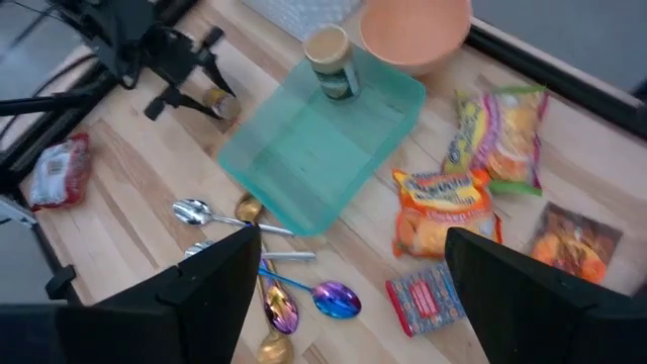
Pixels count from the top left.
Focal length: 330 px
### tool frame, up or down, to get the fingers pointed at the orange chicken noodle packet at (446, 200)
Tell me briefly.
Move the gripper down.

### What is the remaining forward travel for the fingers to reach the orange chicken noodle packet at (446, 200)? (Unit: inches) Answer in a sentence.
The along-axis distance from the fingertips to the orange chicken noodle packet at (446, 200) works out to 10.7 inches.

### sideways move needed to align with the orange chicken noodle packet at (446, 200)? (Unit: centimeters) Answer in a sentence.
I need to move sideways to line up with the orange chicken noodle packet at (446, 200), and the move is 13.7 centimeters right.

